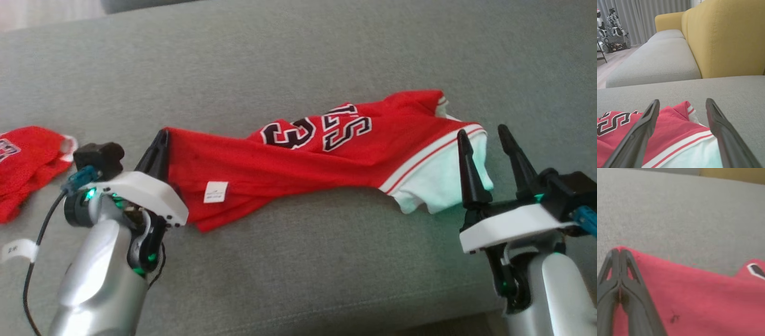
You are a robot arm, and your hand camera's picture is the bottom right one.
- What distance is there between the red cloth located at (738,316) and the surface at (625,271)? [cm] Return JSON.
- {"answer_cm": 8.5}
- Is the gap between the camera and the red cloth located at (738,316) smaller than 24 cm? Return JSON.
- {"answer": true}
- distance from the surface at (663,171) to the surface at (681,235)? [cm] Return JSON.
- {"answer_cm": 36.6}
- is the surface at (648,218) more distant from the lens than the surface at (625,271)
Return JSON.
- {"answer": true}
